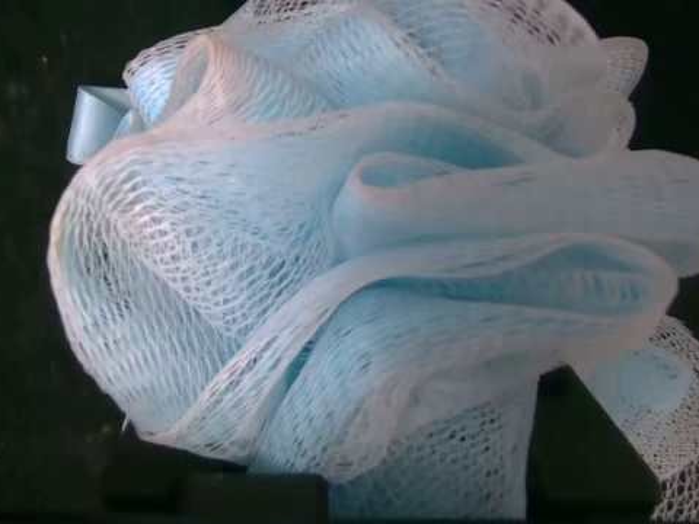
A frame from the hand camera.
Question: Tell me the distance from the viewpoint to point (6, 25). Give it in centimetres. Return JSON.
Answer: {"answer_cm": 9.7}

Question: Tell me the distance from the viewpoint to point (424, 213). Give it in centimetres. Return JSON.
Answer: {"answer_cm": 7.8}

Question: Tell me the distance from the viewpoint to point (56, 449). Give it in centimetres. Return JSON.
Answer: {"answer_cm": 13.9}

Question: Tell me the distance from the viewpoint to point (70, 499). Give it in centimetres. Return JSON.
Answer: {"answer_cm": 14.6}

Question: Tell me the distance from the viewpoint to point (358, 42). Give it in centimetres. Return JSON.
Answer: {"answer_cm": 9.4}

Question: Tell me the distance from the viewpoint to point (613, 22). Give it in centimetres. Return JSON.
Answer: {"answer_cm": 12.1}

